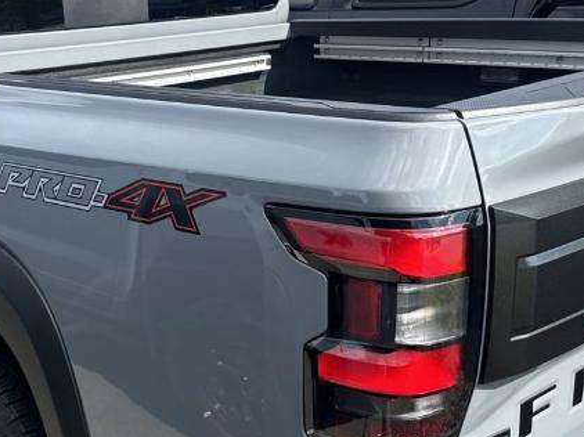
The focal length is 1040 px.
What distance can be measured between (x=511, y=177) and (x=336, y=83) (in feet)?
7.46

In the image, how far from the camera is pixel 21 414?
2.29m

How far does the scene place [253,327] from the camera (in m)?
1.76

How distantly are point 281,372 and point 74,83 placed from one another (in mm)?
794

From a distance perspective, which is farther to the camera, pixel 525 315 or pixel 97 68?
pixel 97 68

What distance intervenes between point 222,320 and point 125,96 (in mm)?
519

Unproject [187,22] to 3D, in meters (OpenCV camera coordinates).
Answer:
(-0.37, -0.68, 3.64)

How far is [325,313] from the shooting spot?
1.70m

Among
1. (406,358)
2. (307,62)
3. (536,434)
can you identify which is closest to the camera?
(406,358)

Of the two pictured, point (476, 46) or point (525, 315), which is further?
point (476, 46)

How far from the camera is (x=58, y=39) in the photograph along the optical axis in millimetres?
3216

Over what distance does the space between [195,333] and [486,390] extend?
510 millimetres

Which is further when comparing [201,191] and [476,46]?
[476,46]

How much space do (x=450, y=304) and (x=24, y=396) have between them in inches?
43.0

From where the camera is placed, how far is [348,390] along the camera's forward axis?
171 centimetres

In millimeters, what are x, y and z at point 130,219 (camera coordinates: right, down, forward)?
(-298, 1, 1913)

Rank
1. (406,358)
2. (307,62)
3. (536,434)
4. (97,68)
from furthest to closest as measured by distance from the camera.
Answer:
(307,62) → (97,68) → (536,434) → (406,358)

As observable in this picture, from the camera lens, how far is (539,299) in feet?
5.88

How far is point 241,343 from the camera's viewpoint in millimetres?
1783

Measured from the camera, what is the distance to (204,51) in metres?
3.69

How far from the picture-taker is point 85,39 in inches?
129

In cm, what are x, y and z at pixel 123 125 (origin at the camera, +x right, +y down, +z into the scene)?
(-32, -18, 198)

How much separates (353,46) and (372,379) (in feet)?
7.55
